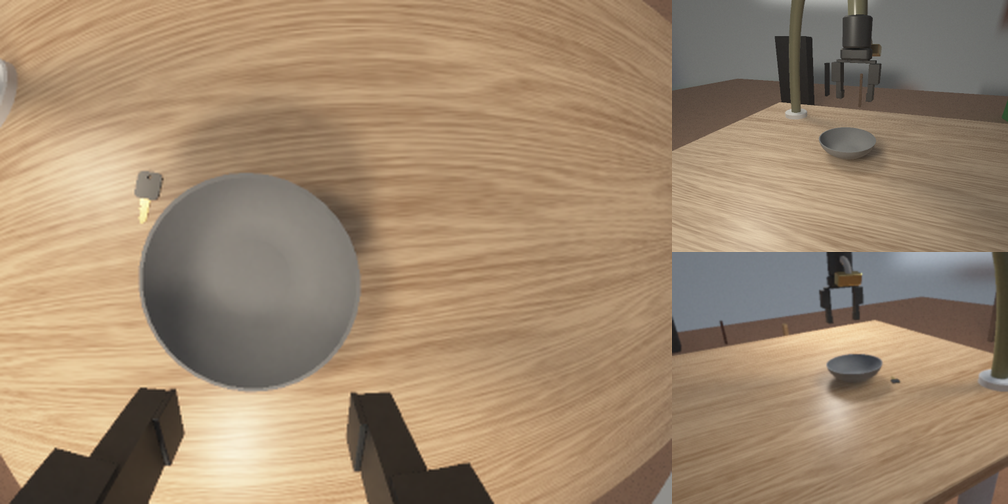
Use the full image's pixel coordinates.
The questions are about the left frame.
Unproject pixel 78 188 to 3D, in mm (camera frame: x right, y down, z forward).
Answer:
(-218, -60, 215)

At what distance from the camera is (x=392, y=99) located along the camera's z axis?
244 mm

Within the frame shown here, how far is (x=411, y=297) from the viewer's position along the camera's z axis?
267mm

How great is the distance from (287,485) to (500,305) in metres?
0.282

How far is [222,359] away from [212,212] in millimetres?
112

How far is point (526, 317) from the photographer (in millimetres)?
289

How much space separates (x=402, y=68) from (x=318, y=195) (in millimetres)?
132

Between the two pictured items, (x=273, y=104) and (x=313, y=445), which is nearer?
(x=273, y=104)

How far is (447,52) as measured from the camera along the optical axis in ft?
0.802

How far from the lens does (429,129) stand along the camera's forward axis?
251mm

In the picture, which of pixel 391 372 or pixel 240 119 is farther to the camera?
pixel 391 372

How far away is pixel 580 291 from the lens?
0.298 m

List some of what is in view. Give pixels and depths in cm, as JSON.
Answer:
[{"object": "bowl", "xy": [249, 283], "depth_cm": 24.3}, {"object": "key", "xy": [147, 192], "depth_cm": 22.4}]

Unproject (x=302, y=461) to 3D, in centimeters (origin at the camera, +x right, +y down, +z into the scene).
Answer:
(-2.8, 20.7, 27.7)

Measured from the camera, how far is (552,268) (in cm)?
28.7

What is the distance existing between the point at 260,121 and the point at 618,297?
458 mm

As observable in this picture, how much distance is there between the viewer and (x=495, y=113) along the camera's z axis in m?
0.257
